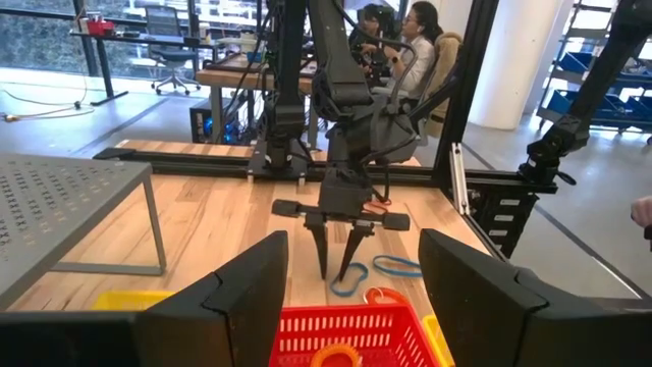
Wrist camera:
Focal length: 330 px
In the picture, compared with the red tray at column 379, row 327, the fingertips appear higher.
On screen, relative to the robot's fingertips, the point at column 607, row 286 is lower.
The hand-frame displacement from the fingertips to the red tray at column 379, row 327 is 1.7 in right, 7.9 in down and 7.0 in forward.
